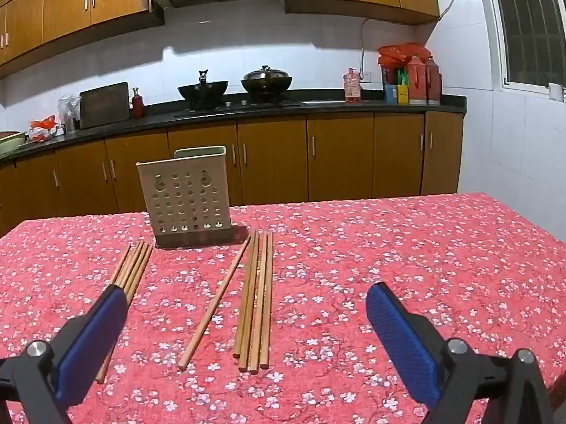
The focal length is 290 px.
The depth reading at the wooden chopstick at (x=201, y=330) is eleven inches.
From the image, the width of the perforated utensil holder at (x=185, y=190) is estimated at five inches.
